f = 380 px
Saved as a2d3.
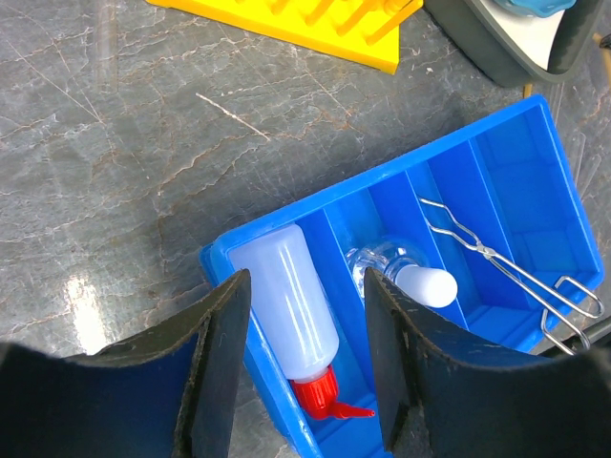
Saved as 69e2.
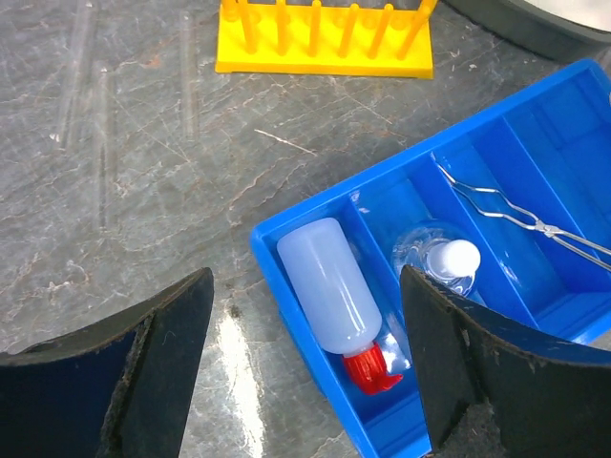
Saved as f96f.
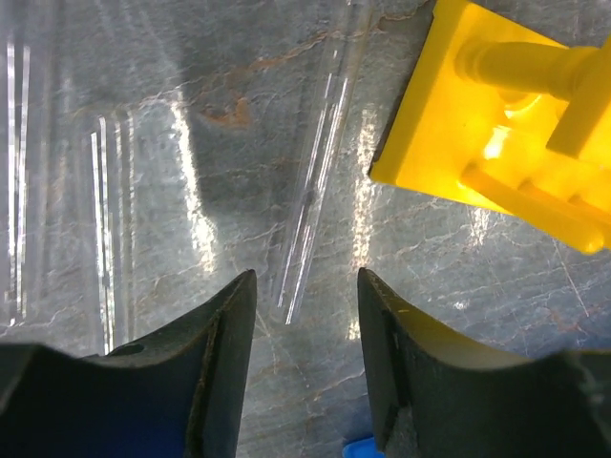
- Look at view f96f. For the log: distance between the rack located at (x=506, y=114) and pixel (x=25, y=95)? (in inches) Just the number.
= 7.4
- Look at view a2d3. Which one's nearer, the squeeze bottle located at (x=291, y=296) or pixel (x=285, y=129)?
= squeeze bottle located at (x=291, y=296)
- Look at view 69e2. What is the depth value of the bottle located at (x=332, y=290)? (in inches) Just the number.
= 11.9
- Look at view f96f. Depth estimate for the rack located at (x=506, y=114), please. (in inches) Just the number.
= 6.1
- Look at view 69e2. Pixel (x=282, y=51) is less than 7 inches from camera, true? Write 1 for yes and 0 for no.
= 0
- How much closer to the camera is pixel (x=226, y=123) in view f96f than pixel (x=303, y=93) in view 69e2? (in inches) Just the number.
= 9.7
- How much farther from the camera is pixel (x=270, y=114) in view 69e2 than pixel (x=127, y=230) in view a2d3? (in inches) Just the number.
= 4.7
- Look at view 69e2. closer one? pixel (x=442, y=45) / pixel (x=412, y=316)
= pixel (x=412, y=316)
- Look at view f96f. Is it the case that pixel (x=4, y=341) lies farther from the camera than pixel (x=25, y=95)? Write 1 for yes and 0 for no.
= 1
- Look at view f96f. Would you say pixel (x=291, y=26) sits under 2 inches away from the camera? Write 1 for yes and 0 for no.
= 0
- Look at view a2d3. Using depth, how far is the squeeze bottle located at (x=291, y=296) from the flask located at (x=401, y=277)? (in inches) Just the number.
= 3.2
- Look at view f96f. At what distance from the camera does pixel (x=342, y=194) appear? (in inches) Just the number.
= 6.9
